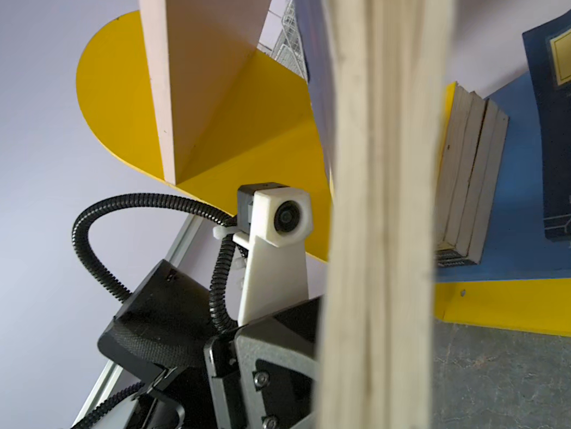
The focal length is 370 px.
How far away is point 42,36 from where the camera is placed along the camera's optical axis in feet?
2.586

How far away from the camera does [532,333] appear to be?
0.363m

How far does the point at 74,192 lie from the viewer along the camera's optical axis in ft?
2.587

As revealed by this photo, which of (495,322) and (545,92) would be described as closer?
(545,92)

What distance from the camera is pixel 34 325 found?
2.524ft

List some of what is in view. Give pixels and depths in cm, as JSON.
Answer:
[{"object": "blue board", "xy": [515, 206], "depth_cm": 26.3}]

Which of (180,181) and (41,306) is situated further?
(41,306)

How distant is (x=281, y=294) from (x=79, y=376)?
672mm

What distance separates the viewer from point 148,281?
290 millimetres

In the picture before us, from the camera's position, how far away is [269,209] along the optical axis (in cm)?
23.0

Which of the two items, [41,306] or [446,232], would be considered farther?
[41,306]

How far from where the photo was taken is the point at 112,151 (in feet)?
1.399

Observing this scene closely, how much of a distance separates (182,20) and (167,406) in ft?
0.810

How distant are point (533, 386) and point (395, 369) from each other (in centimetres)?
38.4

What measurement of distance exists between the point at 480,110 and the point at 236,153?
284 millimetres

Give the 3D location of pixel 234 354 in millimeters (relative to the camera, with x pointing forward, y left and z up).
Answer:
(230, 26, -74)

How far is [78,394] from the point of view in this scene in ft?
2.532

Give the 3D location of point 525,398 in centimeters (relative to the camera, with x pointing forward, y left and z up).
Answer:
(34.5, -24.4, -17.6)
